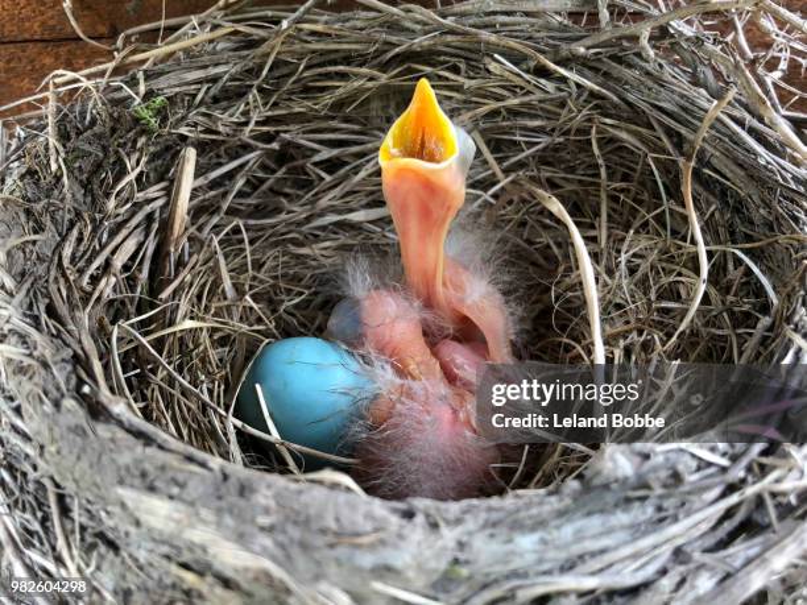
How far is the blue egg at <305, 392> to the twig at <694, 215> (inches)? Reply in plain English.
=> That's roughly 2.9 inches.
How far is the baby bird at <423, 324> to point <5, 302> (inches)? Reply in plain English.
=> That's roughly 3.2 inches.
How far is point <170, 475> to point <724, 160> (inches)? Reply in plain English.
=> That's roughly 4.5 inches.
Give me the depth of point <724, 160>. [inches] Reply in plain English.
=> About 8.7 inches.
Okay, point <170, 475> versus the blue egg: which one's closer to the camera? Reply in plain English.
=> Point <170, 475> is nearer the lens.
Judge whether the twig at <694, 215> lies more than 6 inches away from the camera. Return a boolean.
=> True
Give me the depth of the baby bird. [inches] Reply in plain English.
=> About 9.3 inches.
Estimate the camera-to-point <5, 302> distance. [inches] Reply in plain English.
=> The depth is 7.4 inches.
